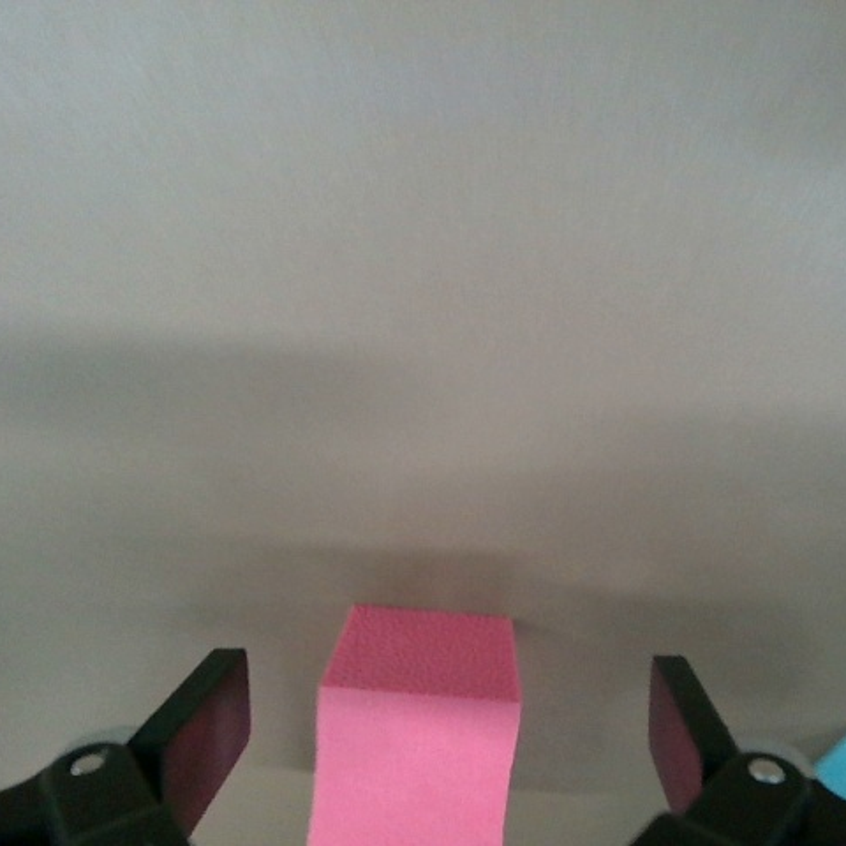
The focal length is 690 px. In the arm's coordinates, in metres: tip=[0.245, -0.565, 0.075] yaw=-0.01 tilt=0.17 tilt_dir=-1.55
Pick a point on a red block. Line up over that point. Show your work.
Red block: pixel (415, 723)
Spot straight below the gripper: (450, 688)
Error right in the image: about -0.008 m
Error up in the image: about -0.001 m
Image right, in the arm's axes = (cos(yaw), sin(yaw)) = (cos(-0.01), sin(-0.01)) = (1.000, -0.010)
Image up, in the arm's axes = (-sin(yaw), cos(yaw)) = (0.010, 1.000)
Move = error right * image right + error up * image up = -0.008 * (1.000, -0.010) + (-0.001) * (0.010, 1.000) = (-0.008, -0.001) m
Target = tip + move = (0.245, -0.565) + (-0.008, -0.001) = (0.237, -0.566) m
Length of the move = sqrt((-0.008)^2 + (-0.001)^2) = 0.008 m
Lined up already (within 0.02 m)? 0.008 < 0.02, so yes
